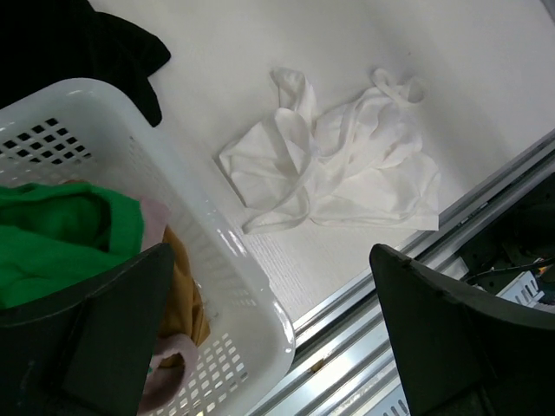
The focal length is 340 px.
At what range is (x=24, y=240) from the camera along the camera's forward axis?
20.3 centimetres

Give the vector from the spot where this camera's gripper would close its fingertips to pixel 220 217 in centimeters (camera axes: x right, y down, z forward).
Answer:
(-4.1, -1.5, 10.0)

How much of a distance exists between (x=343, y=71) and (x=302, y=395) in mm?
367

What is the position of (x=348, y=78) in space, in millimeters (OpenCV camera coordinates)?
(83, -158, 401)

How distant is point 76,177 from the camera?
306mm

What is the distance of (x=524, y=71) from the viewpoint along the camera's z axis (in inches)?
18.26

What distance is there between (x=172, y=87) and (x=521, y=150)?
452 mm

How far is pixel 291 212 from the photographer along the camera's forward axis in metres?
0.357

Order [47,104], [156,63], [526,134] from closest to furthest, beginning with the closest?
1. [47,104]
2. [156,63]
3. [526,134]

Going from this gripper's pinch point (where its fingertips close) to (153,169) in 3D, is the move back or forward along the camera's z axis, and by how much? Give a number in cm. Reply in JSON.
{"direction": "forward", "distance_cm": 10.5}

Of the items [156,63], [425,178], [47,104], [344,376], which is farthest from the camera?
[425,178]

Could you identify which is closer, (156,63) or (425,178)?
(156,63)

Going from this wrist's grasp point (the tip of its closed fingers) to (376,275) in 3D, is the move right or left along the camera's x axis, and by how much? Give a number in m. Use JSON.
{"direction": "right", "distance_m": 0.046}

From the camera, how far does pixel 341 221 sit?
37.8 centimetres

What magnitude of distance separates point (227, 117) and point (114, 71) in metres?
0.118

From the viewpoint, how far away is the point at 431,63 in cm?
43.0

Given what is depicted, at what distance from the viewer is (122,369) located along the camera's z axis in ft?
0.338

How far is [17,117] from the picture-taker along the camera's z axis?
0.737ft

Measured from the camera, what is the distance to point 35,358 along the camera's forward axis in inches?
2.59

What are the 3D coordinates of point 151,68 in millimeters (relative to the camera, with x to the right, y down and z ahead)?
(-128, -143, 336)

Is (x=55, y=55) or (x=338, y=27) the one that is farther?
(x=338, y=27)

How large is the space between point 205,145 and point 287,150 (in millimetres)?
89

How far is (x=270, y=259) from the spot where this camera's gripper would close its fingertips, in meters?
0.213

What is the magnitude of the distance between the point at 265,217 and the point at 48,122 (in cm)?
20.5

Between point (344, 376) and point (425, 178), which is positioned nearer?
point (344, 376)

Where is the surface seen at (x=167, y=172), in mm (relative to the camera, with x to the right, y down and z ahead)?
(-81, -28, 245)

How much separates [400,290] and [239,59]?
332 mm
